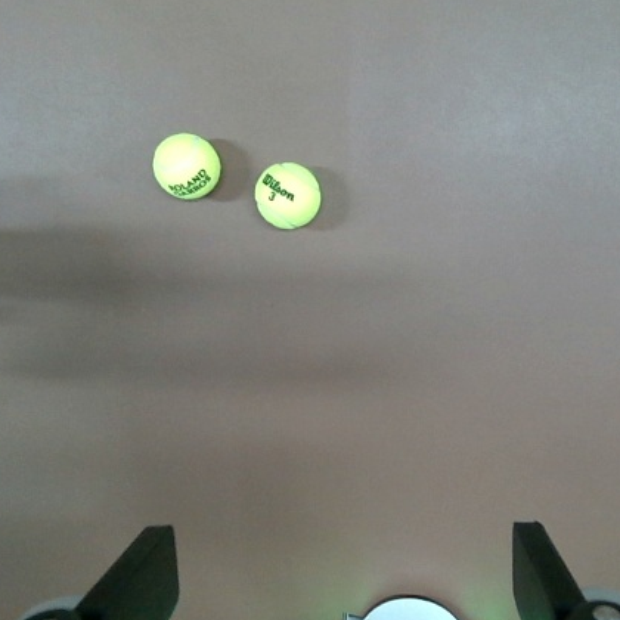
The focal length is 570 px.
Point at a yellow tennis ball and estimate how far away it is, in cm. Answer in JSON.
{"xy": [188, 164], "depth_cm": 58.2}
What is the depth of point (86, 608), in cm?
11.5
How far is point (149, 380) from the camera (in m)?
0.711
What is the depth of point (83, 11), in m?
0.612
